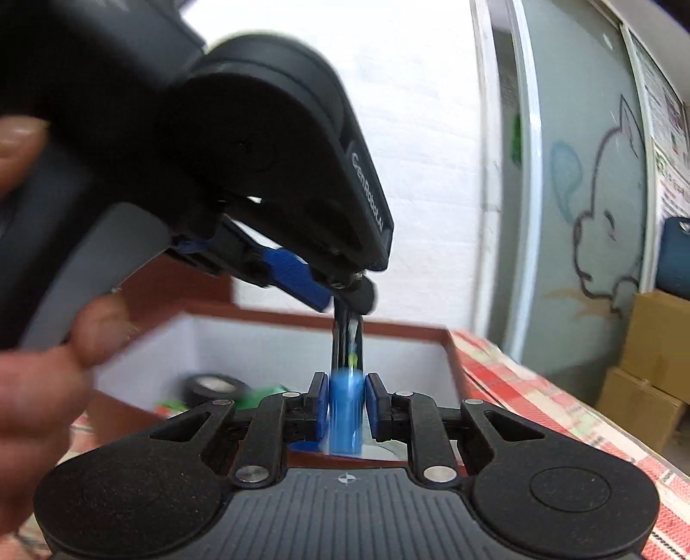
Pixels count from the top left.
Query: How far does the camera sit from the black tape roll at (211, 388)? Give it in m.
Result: The camera is 0.27 m from the black tape roll at (211, 388).
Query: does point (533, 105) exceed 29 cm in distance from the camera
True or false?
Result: true
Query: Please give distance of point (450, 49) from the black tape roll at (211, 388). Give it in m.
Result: It's about 0.76 m.
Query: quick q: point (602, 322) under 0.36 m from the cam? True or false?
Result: false
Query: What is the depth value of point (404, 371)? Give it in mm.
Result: Approximately 327 mm.
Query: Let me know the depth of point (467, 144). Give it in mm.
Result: Roughly 573 mm from the viewpoint.
